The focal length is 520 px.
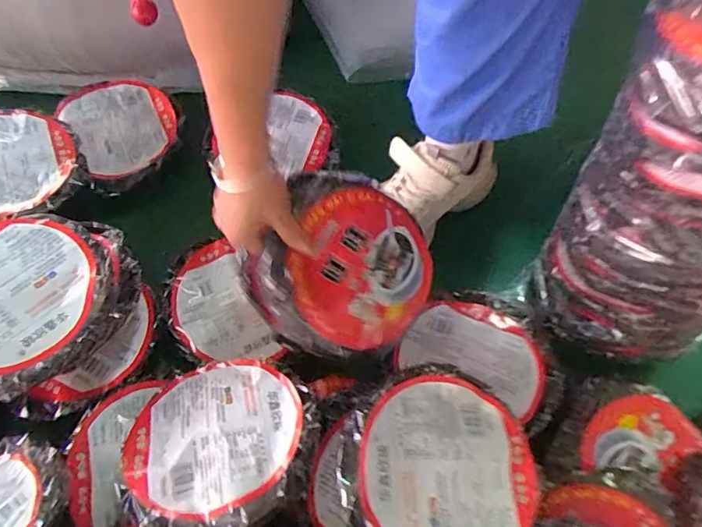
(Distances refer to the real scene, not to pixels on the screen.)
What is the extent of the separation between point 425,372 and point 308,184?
0.197 metres

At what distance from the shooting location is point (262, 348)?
0.544 meters

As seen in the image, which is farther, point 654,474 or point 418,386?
point 654,474

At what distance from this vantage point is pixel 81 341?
0.445 metres

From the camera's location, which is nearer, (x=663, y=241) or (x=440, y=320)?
(x=663, y=241)

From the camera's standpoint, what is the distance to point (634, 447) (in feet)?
1.759

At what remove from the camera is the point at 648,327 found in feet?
1.767

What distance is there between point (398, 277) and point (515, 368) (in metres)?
0.173

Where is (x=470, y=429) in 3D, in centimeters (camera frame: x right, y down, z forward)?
(10.0, 14.0, 45.0)

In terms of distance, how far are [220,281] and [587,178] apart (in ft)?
1.283

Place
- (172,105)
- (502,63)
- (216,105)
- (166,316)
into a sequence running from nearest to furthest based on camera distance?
(216,105) → (502,63) → (166,316) → (172,105)

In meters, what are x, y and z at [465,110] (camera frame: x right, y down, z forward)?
(0.114, -0.154, 0.537)

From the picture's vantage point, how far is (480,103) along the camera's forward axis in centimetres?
53.2

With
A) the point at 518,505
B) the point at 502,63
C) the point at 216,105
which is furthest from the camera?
the point at 502,63

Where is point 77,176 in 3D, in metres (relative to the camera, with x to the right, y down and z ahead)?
(-0.323, -0.103, 0.592)

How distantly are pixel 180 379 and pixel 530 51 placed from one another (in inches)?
17.69

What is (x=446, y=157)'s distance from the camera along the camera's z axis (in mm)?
590

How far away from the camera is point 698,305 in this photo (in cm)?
50.7

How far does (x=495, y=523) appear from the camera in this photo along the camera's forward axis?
425 millimetres

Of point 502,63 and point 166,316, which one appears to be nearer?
point 502,63

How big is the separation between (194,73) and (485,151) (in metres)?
0.442

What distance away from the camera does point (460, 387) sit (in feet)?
1.511

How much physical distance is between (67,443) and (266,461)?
21.8cm
